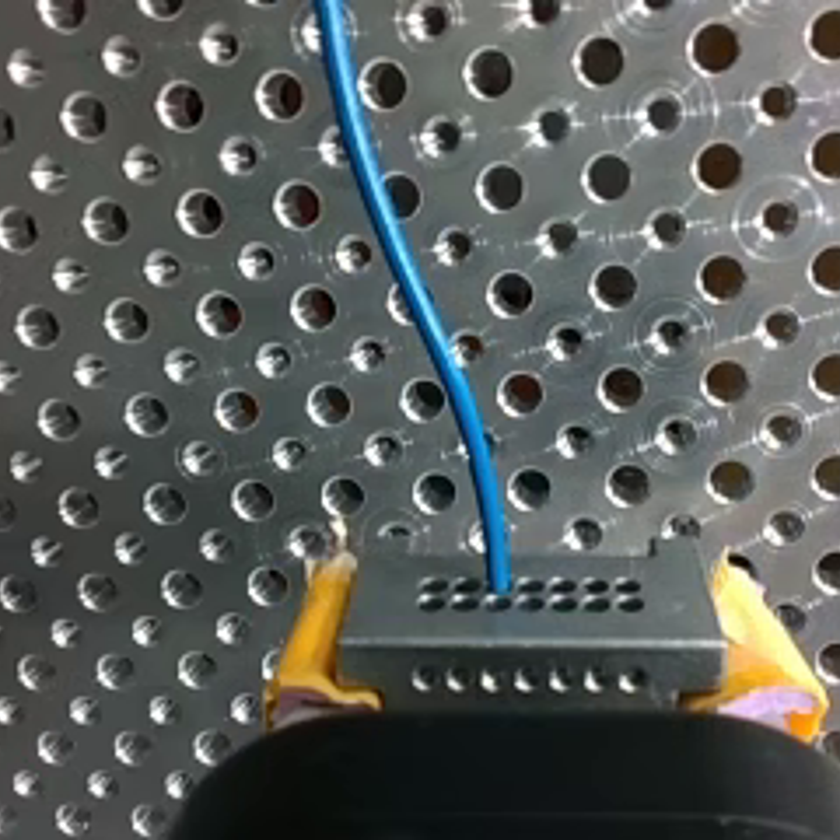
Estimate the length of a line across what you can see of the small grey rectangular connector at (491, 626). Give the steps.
Real size ≈ 3.9 cm
Edges: (344, 628), (718, 624)
Size in pixels = √((718 − 344)² + (628 − 624)²) = 374 px
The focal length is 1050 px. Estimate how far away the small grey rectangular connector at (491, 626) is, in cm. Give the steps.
Depth = focal length × real size ÷ size in pixels = 1050 × 3.9 ÷ 374 = 10.9 cm
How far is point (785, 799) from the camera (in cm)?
7.7
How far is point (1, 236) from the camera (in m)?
0.216
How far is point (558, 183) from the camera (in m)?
0.196
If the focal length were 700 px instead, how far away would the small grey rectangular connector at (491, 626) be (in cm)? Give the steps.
Depth = focal length × real size ÷ size in pixels = 700 × 3.9 ÷ 374 = 7.3 cm
